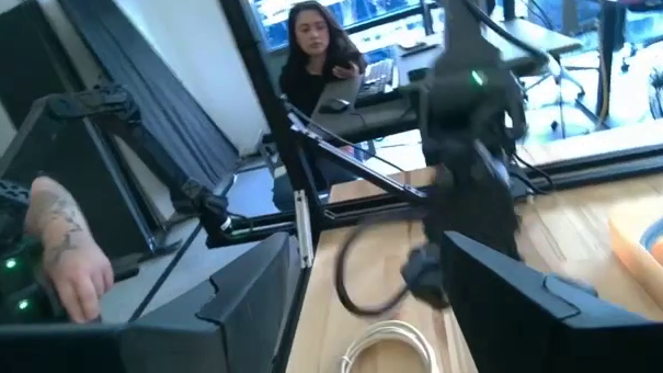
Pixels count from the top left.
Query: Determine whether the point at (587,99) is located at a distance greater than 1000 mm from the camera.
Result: Yes.
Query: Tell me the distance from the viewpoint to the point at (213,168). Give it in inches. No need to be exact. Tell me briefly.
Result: The z-distance from the camera to the point at (213,168) is 137 in.
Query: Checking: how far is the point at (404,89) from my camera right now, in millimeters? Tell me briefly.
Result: Along the camera's viewing axis, the point at (404,89) is 1001 mm out.
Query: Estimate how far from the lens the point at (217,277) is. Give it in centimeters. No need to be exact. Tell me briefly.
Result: Along the camera's viewing axis, the point at (217,277) is 8 cm out.
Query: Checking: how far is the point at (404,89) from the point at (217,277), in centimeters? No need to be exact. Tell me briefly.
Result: The distance separating the point at (404,89) and the point at (217,277) is roughly 100 cm.
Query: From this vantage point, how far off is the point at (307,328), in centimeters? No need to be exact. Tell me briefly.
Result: Along the camera's viewing axis, the point at (307,328) is 56 cm out.
